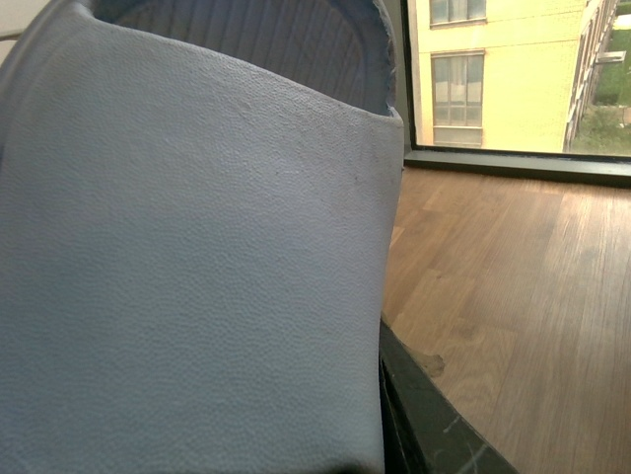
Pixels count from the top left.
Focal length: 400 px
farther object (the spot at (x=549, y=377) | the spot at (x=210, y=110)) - The spot at (x=549, y=377).
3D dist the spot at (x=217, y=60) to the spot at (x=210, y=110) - 1 centimeter.
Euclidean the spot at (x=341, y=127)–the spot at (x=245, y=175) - 2 centimeters.
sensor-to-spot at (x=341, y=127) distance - 8 centimeters.
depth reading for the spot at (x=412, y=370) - 7 centimeters.
